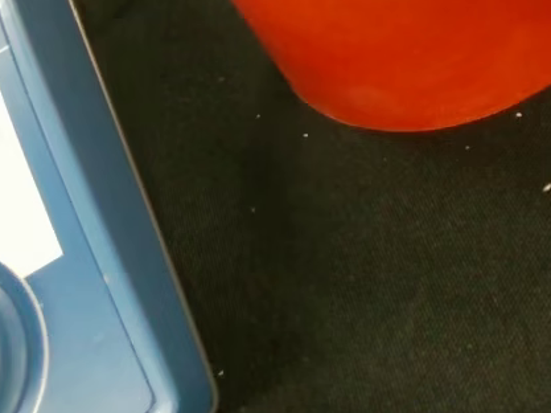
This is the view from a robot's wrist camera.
- Okay, pixel (148, 366) versus pixel (301, 277): which one's closer to the camera?
- pixel (148, 366)
- Given 300 millimetres, is pixel (69, 70) nearer the camera than that? (Y/N)
- Y
- Would you say pixel (262, 363) or pixel (179, 397) is farther from the camera?
- pixel (262, 363)
- What's the z-distance of pixel (286, 407) from the camera? Say it as you would aloud.
- one hundred fifty-five millimetres
